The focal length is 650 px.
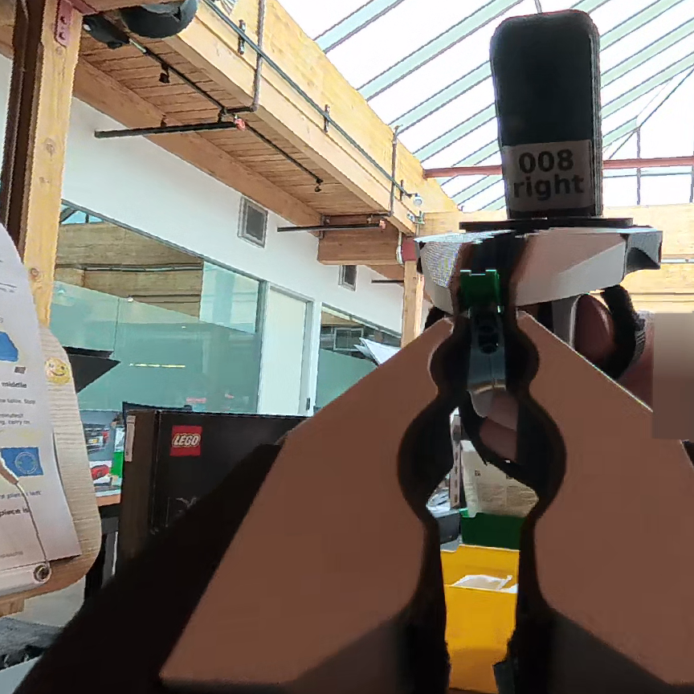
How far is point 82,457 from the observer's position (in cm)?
62.7

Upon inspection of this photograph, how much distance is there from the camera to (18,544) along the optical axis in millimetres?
545

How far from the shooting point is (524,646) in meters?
0.071

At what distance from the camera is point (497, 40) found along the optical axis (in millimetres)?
263

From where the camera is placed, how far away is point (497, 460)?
0.834ft

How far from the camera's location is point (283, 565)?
79mm

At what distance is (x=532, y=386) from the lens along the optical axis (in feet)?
0.336
